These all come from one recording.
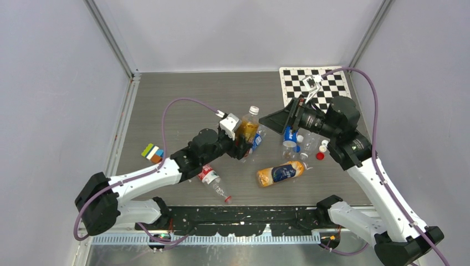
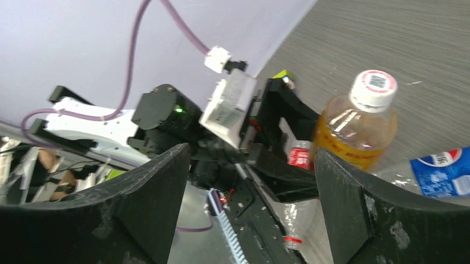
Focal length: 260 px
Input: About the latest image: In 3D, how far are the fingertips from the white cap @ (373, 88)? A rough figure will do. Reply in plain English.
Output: The distance separating the white cap @ (373, 88) from the fingertips is 109 mm.
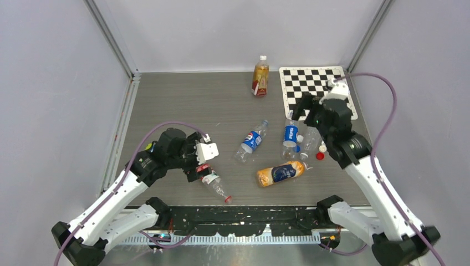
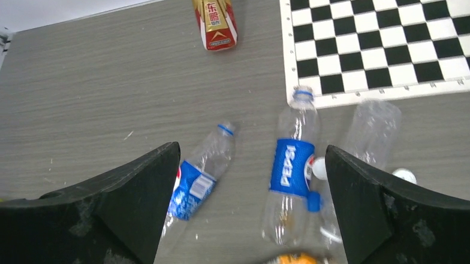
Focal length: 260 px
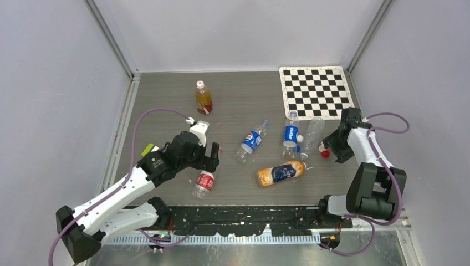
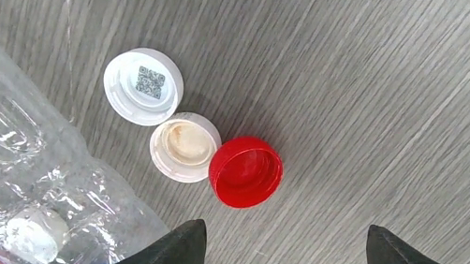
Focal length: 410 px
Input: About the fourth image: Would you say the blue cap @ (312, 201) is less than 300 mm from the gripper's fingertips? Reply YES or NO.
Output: YES
